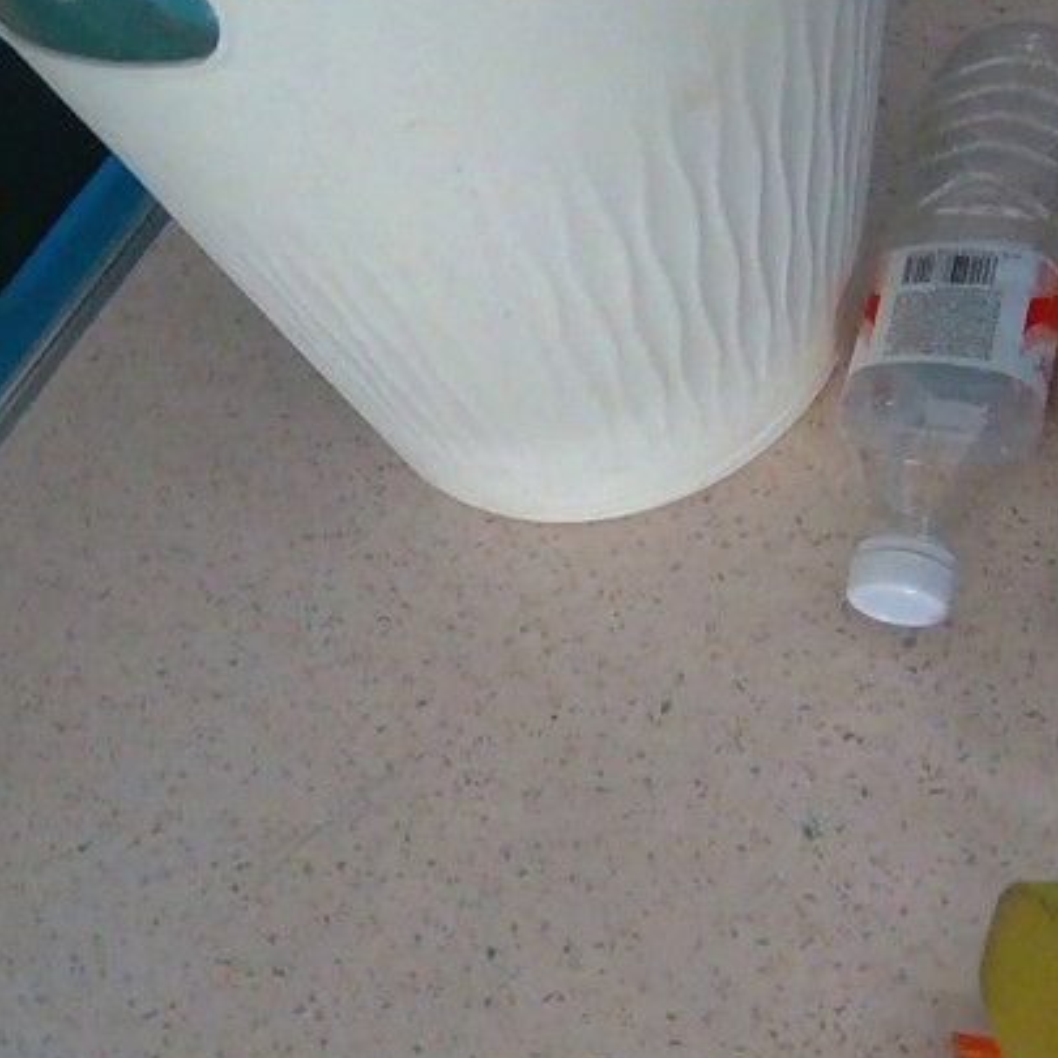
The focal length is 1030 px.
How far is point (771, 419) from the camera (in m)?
0.374
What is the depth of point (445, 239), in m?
0.250
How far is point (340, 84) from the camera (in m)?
0.207
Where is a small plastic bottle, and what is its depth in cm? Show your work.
Pixel: (954, 359)
Endpoints: (869, 300), (1054, 346)
Span in the image = √((1054 − 869)² + (346 − 300)²) = 191 px
True span ≈ 5.9 cm
Distance from the camera = focal length × true span ÷ span in the image = 1030 × 5.9 ÷ 191 = 31.8 cm
